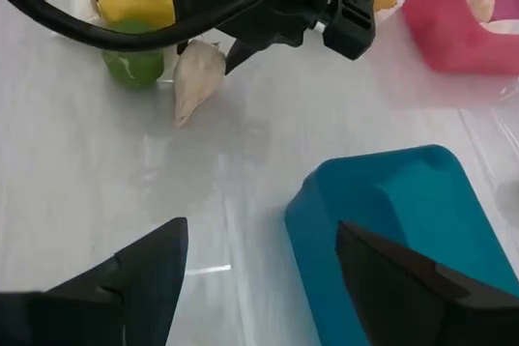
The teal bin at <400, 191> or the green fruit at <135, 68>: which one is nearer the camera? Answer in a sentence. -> It looks like the green fruit is nearer.
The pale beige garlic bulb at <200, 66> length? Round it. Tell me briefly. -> About 2 inches.
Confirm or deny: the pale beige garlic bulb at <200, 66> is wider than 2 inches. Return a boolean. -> false
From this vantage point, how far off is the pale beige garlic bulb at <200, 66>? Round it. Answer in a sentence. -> It's roughly 9 inches from the lens.
